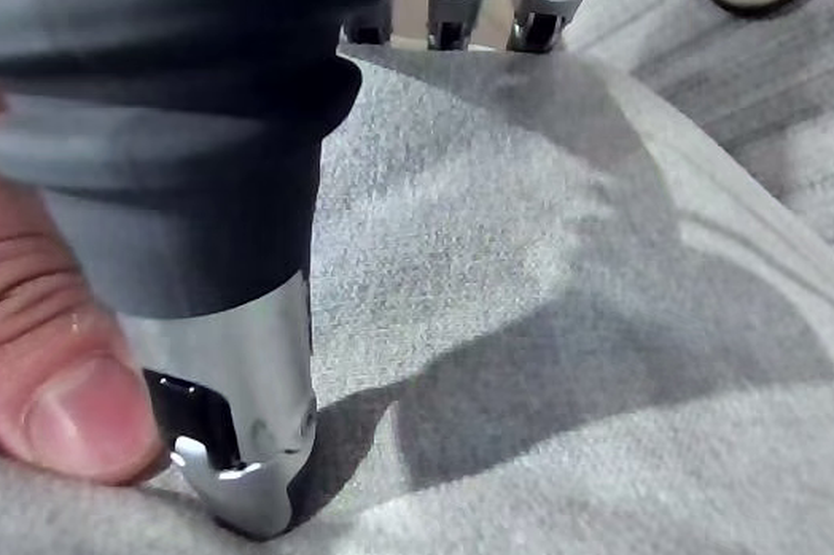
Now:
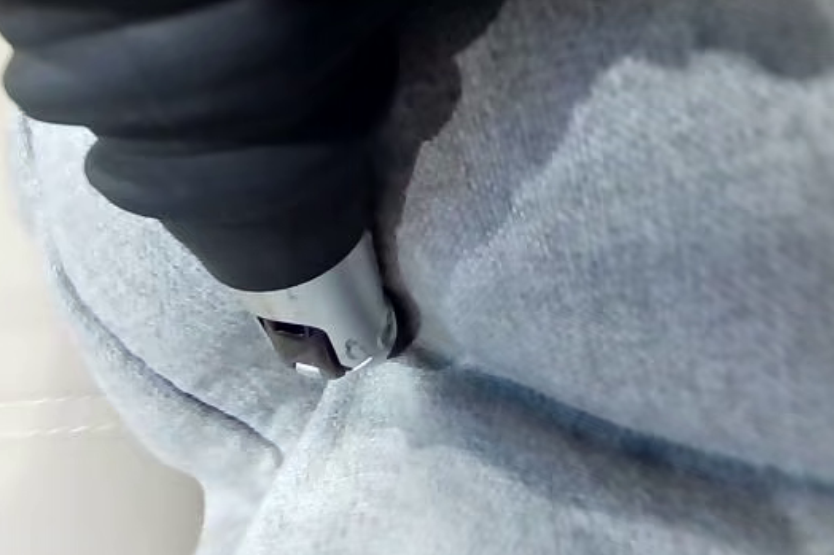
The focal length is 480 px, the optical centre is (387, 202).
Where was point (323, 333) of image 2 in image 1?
on the gripper
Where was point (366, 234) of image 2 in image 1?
on the gripper
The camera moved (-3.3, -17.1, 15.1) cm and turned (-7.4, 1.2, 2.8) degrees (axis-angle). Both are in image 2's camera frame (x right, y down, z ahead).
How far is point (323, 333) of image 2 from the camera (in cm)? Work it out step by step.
Same point in image 1: it moves with the camera, so can't triangulate
Depth by eye ≈ 7.7 cm
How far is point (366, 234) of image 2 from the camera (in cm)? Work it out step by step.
Same point in image 1: it moves with the camera, so can't triangulate
Depth by eye ≈ 7.5 cm
